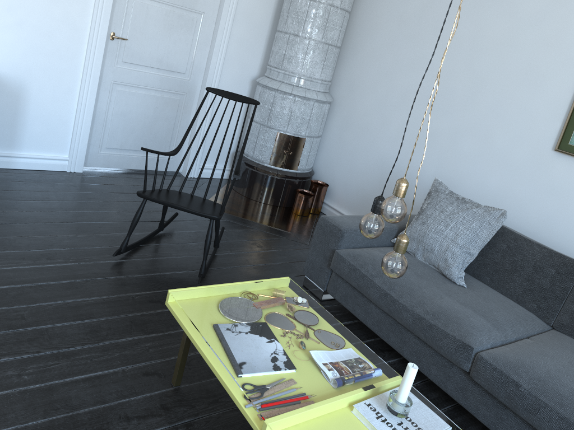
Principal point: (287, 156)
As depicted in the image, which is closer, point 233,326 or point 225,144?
point 225,144

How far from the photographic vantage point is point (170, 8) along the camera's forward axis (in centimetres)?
410

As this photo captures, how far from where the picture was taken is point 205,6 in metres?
4.26

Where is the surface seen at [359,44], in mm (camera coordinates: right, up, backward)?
(655, 1010, -4457)

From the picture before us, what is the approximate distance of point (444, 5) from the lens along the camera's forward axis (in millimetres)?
3780

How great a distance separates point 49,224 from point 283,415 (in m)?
3.74

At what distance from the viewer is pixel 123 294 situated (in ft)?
8.25

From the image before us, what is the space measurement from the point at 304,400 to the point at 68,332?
9.50 m

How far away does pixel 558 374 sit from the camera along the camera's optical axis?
207cm

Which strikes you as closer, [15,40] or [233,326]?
[15,40]

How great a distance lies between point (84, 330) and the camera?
2.17 m

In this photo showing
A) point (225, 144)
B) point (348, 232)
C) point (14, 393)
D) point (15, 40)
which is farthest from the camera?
point (225, 144)

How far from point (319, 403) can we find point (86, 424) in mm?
4608

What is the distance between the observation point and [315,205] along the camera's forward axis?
452cm

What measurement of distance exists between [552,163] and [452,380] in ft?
5.15

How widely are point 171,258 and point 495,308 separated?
1.85 metres

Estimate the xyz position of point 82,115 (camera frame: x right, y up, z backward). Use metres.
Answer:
(-1.61, 0.32, -3.88)

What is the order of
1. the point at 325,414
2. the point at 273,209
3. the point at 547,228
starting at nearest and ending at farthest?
the point at 547,228
the point at 273,209
the point at 325,414

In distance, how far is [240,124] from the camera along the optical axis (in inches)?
189

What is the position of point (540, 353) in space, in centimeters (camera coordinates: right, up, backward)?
(115, -89, -223)

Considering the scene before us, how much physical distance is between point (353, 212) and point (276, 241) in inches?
37.6

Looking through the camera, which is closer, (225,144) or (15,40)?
(15,40)

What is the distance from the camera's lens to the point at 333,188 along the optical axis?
4.59 m
